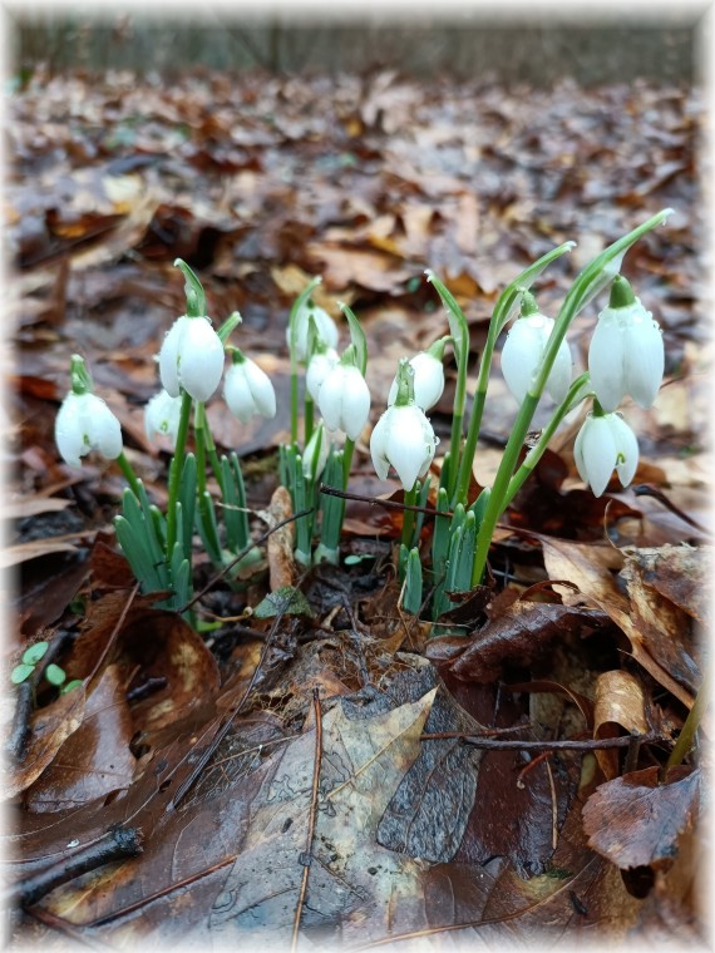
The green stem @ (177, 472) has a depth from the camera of 31.7 centimeters.
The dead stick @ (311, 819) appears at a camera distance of 25.7 centimeters.
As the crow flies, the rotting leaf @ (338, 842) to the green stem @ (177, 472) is 11.8 centimeters.
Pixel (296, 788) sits 26.3 centimeters from the camera.
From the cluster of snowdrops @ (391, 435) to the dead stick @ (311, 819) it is 9.9 centimeters.
